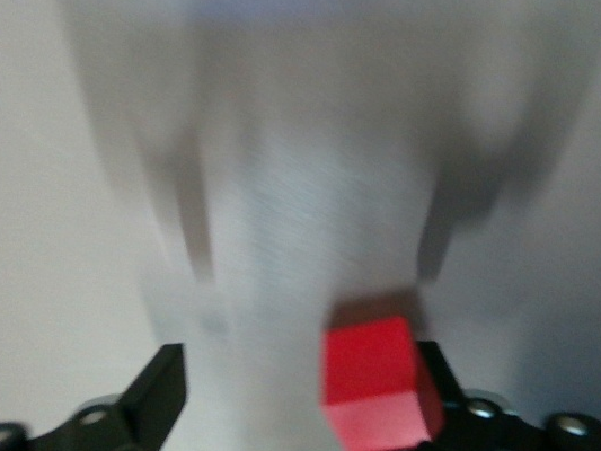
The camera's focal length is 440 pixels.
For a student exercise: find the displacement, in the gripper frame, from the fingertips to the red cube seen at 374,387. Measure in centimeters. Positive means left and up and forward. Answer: (-2.7, -1.1, -0.4)
